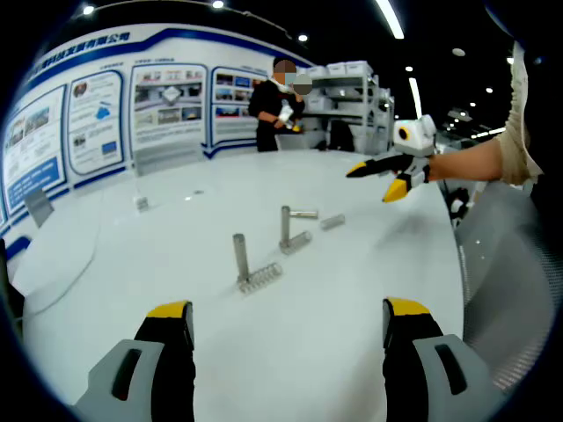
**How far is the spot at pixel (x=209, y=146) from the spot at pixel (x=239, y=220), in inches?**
About 82.5 inches

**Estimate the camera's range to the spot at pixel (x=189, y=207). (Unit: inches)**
About 14.9 inches

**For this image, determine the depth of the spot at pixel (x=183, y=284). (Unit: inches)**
About 7.2 inches

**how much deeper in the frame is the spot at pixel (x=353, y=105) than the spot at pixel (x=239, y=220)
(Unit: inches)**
About 96.2 inches

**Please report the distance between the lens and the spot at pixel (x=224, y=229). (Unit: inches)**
About 11.8 inches

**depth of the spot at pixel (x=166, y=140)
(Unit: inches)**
About 63.9 inches

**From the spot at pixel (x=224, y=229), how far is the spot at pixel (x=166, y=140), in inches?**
About 77.7 inches

